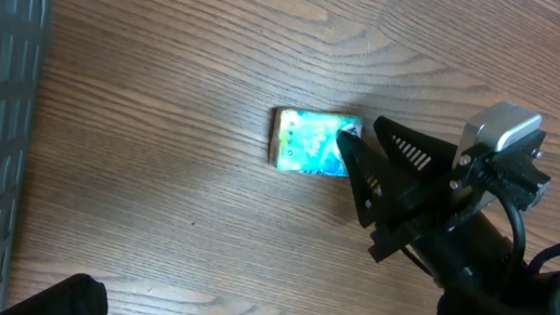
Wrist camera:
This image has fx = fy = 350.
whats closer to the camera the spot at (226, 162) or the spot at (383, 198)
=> The spot at (383, 198)
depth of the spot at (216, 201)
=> 31.9 cm
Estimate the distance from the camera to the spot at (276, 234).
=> 33.7 cm
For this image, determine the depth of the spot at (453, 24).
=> 34.4 cm
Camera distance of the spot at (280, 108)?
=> 31.9 cm
